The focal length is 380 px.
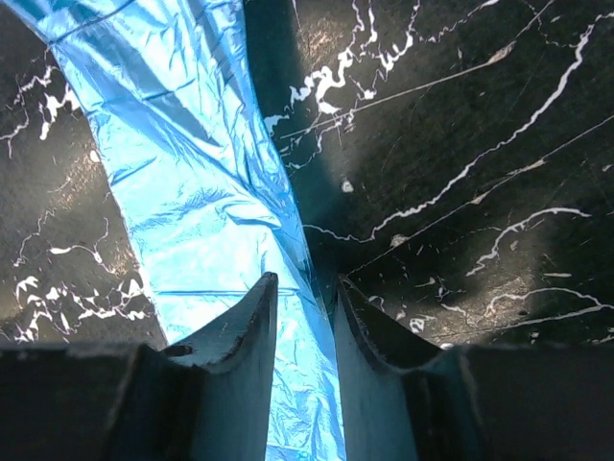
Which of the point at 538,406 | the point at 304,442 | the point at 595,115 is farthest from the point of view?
the point at 304,442

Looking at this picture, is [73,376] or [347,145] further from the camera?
[347,145]

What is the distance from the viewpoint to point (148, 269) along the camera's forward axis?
0.194m

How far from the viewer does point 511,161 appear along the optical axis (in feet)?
0.375

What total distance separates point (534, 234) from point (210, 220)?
0.125 meters

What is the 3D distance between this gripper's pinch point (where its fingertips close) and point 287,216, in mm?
28

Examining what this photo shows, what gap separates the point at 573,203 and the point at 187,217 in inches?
5.76

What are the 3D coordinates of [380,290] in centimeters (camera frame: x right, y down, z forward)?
(2.7, 2.2, 14.7)

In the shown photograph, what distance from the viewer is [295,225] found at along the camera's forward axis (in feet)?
0.492

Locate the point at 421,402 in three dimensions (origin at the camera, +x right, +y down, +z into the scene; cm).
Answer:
(1.3, 2.0, 4.5)

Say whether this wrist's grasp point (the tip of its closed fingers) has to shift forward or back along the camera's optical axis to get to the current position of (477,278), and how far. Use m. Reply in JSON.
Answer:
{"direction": "back", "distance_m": 0.018}

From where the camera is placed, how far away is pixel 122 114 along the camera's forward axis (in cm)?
16.2

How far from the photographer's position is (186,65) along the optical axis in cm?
14.1

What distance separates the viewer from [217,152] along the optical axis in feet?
0.492

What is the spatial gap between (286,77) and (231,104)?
24 mm

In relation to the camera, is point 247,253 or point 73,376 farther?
point 247,253

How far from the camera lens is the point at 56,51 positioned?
163 mm

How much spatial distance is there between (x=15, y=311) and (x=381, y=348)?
0.292 m

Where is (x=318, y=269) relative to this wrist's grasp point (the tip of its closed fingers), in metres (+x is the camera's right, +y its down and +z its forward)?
(0.005, -0.005, 0.005)

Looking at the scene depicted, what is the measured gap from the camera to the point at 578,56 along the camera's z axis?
0.327 ft

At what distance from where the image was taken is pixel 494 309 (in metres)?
0.133

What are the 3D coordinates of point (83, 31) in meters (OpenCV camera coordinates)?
(-0.092, -0.082, 0.151)

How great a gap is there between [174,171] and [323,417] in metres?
0.136

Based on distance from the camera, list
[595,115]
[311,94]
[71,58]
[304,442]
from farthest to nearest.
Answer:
[304,442] → [71,58] → [311,94] → [595,115]

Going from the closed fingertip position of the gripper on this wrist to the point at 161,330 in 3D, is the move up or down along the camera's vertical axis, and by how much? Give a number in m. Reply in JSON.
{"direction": "down", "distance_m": 0.034}

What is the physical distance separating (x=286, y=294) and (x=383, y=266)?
4.6cm
